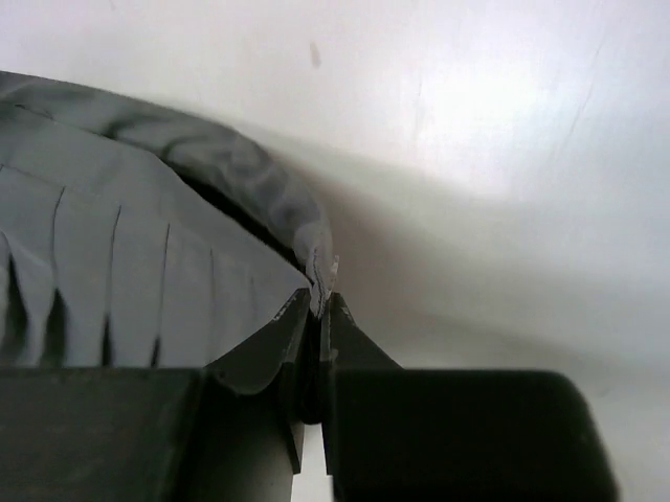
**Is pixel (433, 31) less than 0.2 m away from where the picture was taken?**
nope

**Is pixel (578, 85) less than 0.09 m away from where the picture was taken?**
nope

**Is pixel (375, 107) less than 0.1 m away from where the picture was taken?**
nope

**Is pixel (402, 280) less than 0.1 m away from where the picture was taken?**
nope

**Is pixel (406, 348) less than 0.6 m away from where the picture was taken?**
yep

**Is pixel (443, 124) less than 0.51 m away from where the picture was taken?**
yep

